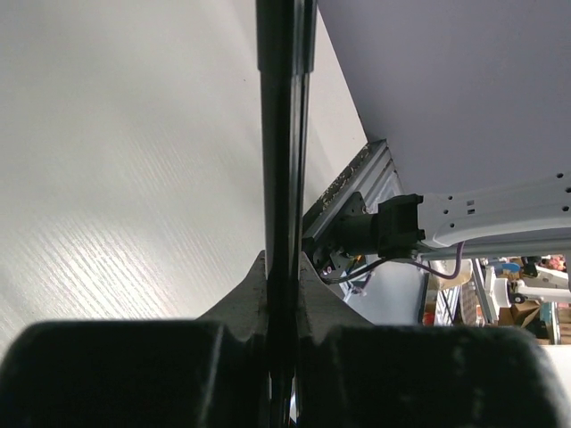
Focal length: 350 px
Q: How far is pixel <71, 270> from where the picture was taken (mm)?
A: 263 millimeters
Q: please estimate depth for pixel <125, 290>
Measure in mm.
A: 293 millimeters
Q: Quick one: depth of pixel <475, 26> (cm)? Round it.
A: 59 centimeters
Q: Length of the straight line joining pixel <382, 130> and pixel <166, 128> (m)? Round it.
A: 0.55 meters
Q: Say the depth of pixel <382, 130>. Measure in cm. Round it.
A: 77 centimeters
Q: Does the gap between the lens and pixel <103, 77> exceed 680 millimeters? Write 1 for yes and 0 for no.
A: 0
